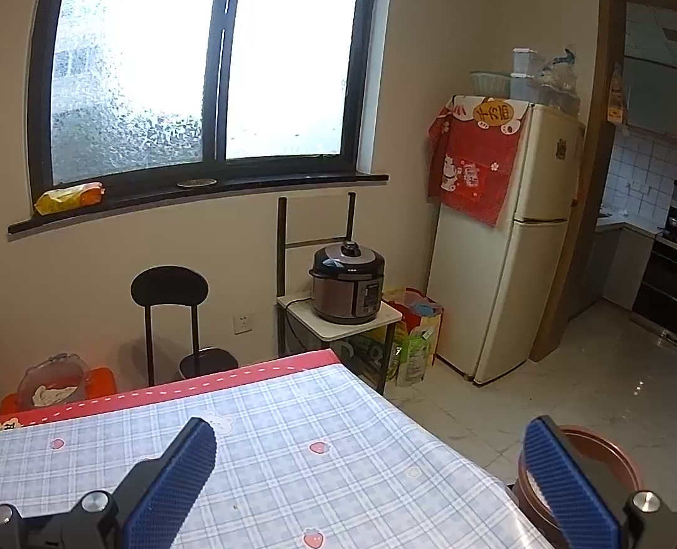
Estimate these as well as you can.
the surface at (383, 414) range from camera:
0.6 m.
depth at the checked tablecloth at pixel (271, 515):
0.4 m.
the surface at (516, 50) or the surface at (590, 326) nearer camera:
The surface at (516, 50).
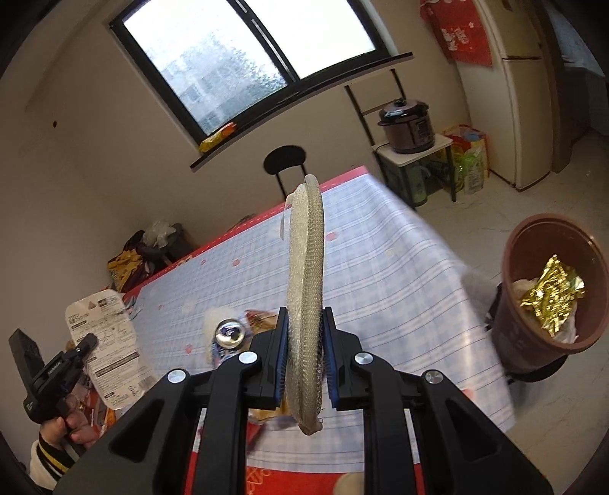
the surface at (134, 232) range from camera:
1.4 m.
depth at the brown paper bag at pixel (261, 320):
0.3 m.
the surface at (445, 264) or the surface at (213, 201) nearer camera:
The surface at (445, 264).
